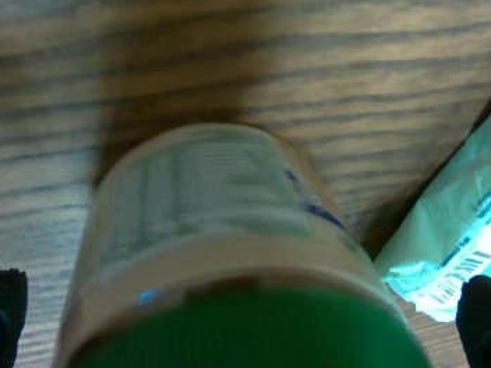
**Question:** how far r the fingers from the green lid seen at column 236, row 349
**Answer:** 1.5 in

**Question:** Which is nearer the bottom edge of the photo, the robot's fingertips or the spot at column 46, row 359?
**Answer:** the spot at column 46, row 359

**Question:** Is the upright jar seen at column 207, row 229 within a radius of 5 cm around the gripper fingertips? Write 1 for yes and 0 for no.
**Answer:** 1

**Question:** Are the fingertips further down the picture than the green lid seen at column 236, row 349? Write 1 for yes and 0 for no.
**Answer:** 0

